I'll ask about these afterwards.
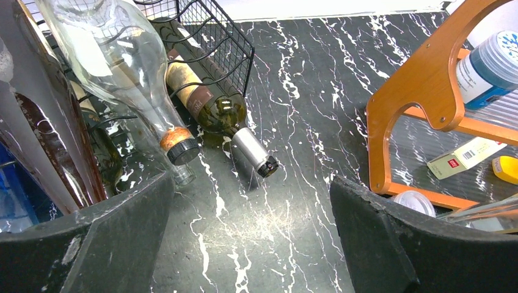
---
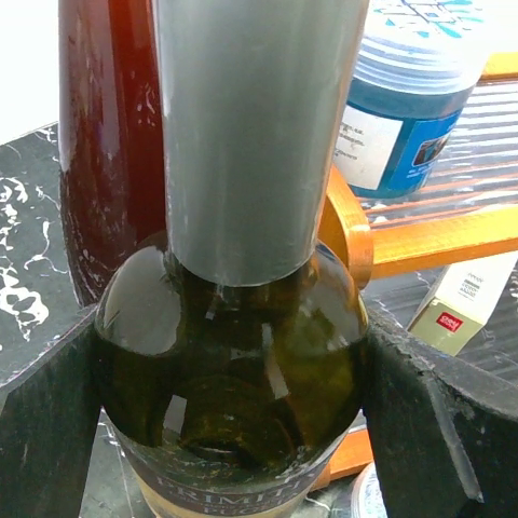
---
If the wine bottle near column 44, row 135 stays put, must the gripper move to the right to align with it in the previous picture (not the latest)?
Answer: no
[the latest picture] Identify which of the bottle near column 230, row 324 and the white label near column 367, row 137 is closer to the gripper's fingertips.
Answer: the bottle
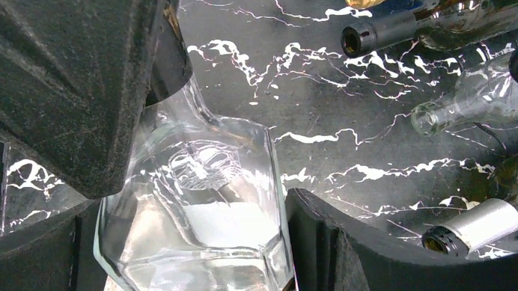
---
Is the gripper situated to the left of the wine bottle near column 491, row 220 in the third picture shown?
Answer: yes
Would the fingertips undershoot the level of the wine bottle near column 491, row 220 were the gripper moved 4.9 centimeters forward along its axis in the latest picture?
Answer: no
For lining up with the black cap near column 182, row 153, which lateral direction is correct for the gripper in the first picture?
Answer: left
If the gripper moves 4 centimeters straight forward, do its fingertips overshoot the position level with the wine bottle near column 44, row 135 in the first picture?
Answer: no
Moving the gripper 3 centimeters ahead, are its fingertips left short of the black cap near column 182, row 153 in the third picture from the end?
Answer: yes
